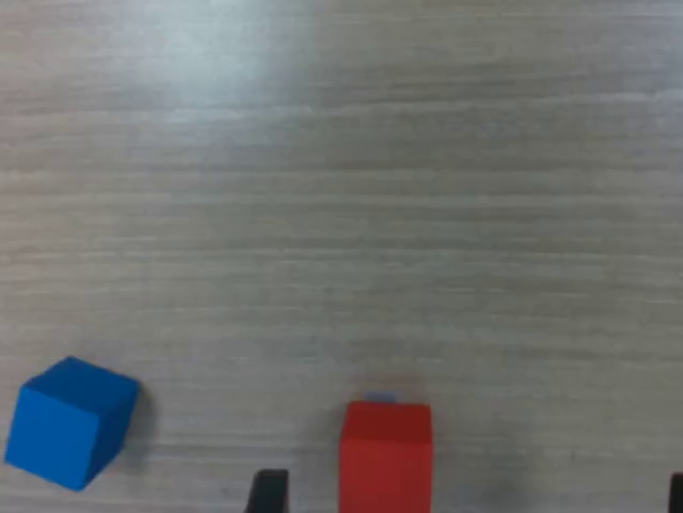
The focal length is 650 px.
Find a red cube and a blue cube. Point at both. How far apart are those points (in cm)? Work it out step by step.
Red cube: at (386, 454), depth ~ 17.7 cm
Blue cube: at (70, 422), depth ~ 18.5 cm
Gap across the image ~ 8.8 cm
Depth gap = 18.5 - 17.7 = 0.8 cm
Total distance = sqrt(gap across the image**2 + depth gap**2) = sqrt(8.8**2 + 0.8**2) = 8.8 cm
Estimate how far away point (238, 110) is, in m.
0.190
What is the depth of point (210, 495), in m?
0.214
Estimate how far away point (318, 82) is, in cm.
18.6
